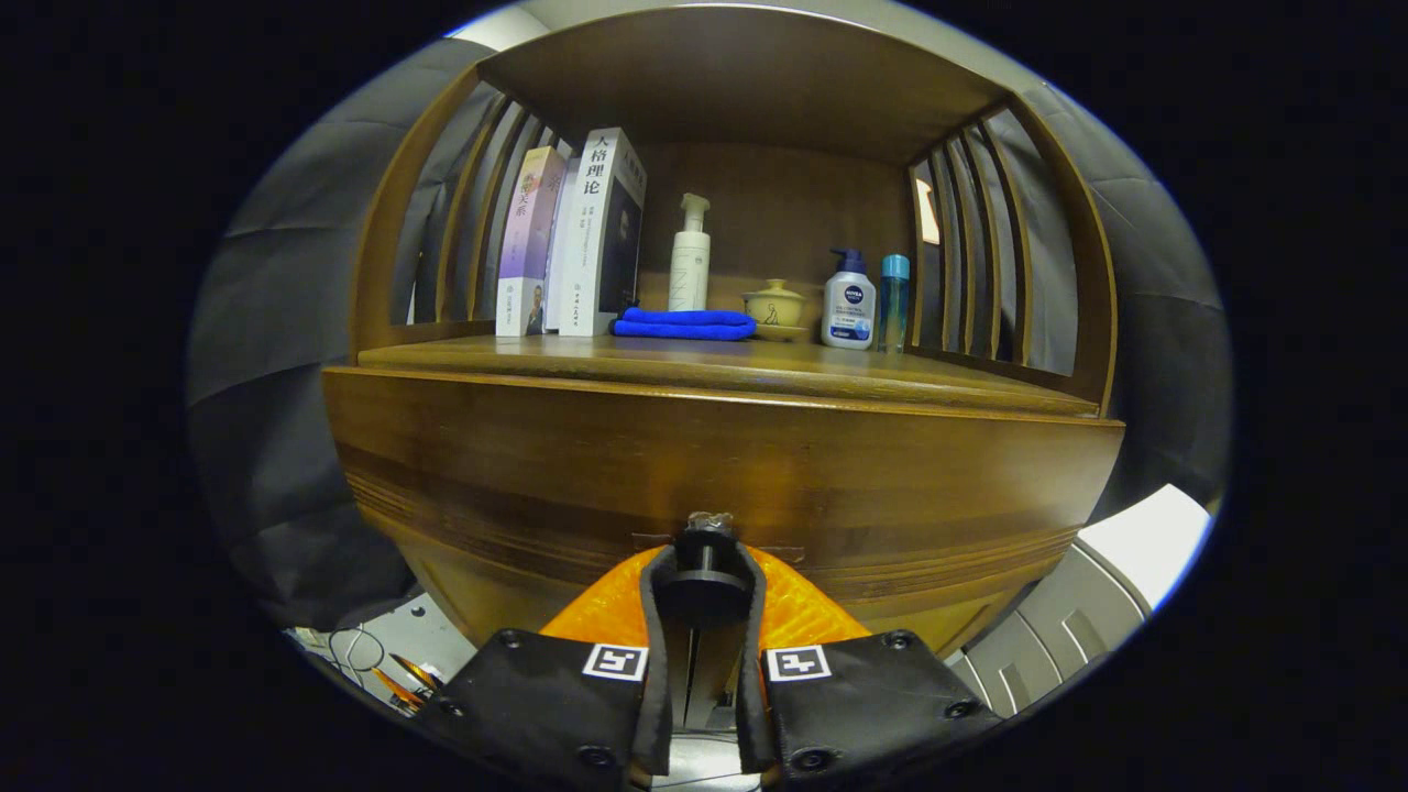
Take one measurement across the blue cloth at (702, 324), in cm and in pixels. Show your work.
Real size: about 13.4 cm
Endpoints: (614, 321), (755, 327)
Apparent size = sqrt((755 - 614)^2 + (327 - 321)^2) = 141 px
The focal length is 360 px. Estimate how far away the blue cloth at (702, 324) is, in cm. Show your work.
Distance = focal length * real size / apparent size = 360 * 13.4 / 141 = 34.2 cm
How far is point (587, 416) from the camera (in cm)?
16.2
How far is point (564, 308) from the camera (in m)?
0.30
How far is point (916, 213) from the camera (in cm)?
40.0
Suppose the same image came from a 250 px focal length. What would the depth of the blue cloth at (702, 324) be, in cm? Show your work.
Distance = focal length * real size / apparent size = 250 * 13.4 / 141 = 23.8 cm
